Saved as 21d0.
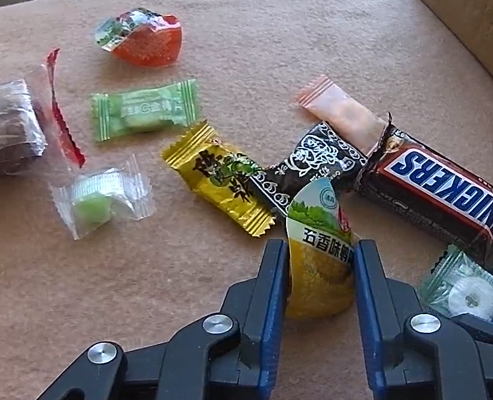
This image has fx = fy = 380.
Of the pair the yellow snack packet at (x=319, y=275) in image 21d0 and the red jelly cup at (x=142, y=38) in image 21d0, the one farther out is the red jelly cup.
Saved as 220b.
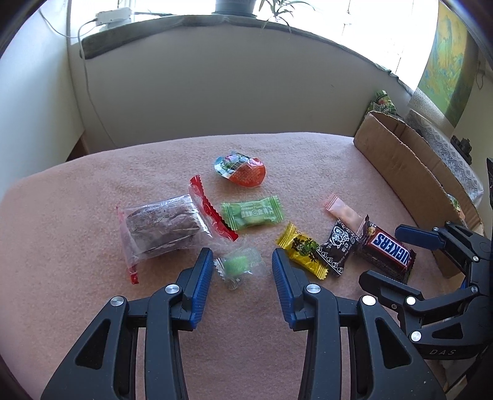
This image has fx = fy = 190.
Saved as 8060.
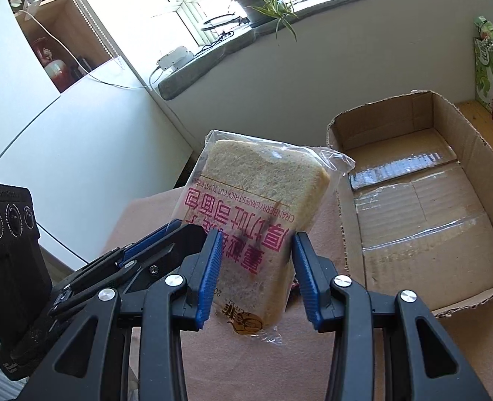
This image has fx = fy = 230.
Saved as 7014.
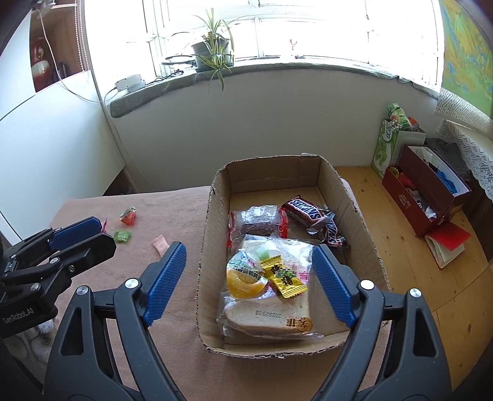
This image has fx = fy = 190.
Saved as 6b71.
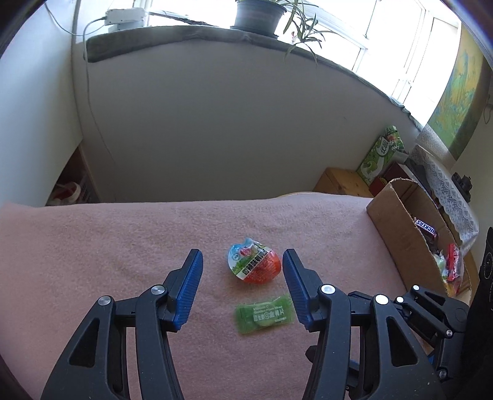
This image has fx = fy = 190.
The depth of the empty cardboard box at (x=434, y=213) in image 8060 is 182 mm.
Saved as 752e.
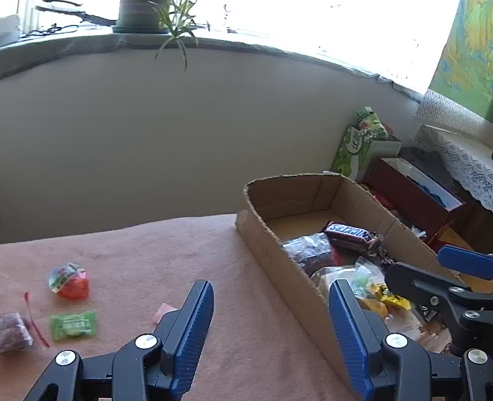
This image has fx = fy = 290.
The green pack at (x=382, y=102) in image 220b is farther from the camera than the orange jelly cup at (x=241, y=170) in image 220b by 442 mm.
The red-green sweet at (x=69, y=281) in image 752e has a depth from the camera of 225 mm.
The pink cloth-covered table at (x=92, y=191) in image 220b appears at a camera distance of 143 mm.
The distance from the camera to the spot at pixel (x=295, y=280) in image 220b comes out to 86 mm.
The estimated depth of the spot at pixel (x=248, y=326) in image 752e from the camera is 245 mm.
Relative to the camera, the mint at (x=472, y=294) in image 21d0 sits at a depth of 119 mm.
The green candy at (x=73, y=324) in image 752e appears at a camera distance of 201 mm.
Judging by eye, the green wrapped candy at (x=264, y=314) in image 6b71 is 133 mm from the camera.
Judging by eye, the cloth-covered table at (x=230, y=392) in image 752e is 190 mm from the camera.
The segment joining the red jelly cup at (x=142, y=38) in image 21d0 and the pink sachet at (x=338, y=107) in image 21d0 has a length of 99 mm.
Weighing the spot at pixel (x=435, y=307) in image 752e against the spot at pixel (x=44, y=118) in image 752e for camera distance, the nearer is the spot at pixel (x=435, y=307) in image 752e.
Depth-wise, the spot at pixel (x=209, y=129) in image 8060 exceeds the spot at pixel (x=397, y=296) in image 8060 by 765 mm.
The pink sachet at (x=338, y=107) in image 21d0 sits 167 mm from the camera.
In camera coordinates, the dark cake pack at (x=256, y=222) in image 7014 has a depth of 239 mm.
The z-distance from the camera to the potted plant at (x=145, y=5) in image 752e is 487 mm.
